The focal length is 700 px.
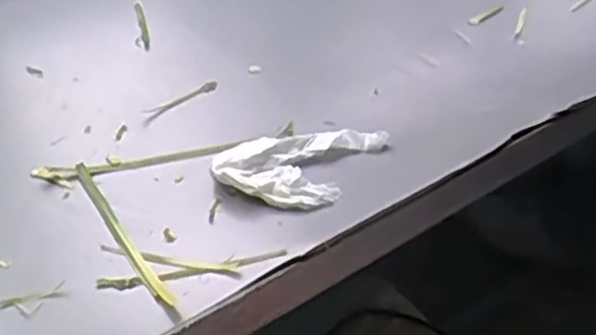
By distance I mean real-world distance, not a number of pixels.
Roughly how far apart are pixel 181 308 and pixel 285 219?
0.068 metres

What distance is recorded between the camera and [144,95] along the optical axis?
16.62 inches

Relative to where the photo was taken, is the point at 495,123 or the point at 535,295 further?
the point at 535,295

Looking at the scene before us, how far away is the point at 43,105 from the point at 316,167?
0.569 ft

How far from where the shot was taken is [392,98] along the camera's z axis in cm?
42.1

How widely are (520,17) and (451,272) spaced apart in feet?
2.625

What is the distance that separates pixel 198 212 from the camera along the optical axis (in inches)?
13.60

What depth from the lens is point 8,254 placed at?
1.056 feet

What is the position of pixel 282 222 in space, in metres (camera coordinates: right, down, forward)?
(-0.008, 0.026, 0.334)

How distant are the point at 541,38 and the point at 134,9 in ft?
0.931

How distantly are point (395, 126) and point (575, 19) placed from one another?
0.601ft

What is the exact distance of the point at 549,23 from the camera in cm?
48.7

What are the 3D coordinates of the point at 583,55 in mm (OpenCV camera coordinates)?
(176, -70, 450)

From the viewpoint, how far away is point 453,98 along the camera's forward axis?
1.387 ft

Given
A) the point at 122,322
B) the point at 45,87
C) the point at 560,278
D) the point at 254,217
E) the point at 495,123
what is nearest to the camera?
the point at 122,322

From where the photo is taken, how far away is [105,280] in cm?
30.8

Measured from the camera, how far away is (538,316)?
1.220 m

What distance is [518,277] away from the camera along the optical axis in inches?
48.80

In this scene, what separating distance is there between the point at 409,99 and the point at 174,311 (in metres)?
0.202

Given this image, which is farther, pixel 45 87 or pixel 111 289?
pixel 45 87

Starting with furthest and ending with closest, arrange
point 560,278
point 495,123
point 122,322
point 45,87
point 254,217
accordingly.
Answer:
point 560,278 > point 45,87 > point 495,123 > point 254,217 > point 122,322

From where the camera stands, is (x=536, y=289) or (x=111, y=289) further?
(x=536, y=289)

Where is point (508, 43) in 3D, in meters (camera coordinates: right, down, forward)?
(0.137, -0.082, 0.470)
